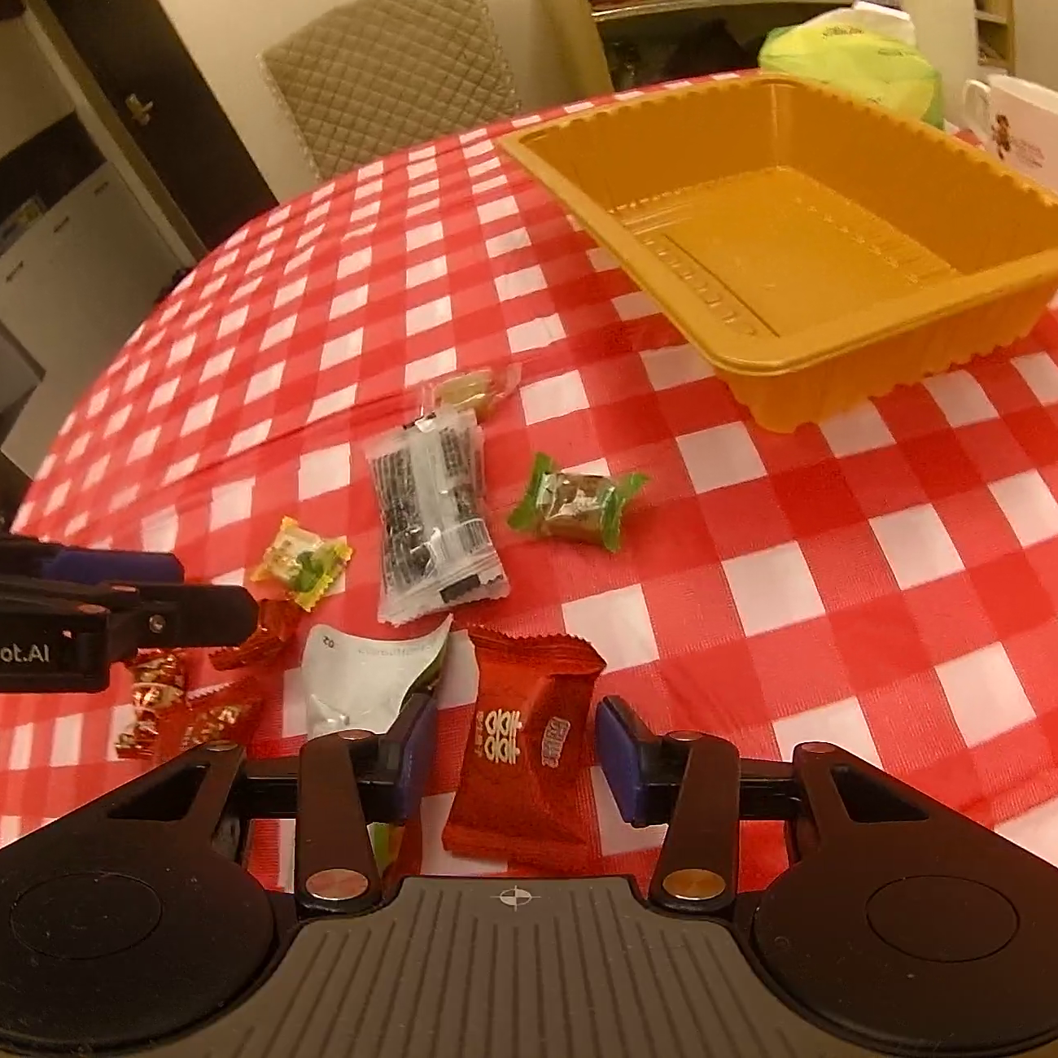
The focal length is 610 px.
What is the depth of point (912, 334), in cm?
16.6
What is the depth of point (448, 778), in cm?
18.3
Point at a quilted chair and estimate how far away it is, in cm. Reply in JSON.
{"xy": [395, 78], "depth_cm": 85.2}
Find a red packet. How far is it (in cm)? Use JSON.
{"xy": [524, 757], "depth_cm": 14.5}
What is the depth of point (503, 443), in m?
0.249
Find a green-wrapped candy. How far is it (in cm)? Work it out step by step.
Pixel: (577, 505)
Edges: (522, 492), (626, 512)
Size in the image = √((626 − 522)² + (512 − 492)²) = 106 px
True size ≈ 3.8 cm
Depth = focal length × true size / size in the image = 610 × 3.8 / 106 = 21.9 cm
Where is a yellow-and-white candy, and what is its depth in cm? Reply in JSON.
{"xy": [299, 565], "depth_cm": 23.4}
